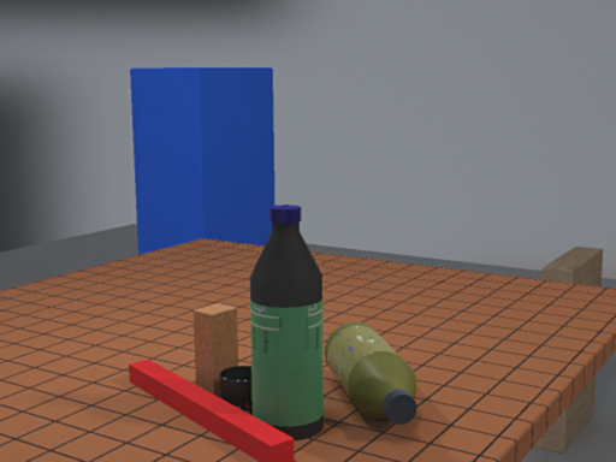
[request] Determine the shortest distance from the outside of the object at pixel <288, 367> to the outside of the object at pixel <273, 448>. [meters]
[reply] 0.007
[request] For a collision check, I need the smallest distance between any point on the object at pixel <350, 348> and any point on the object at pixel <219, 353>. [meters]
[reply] 0.098
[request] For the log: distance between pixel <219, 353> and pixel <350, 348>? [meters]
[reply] 0.141
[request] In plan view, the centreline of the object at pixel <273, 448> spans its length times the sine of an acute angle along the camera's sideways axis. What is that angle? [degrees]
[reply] 38
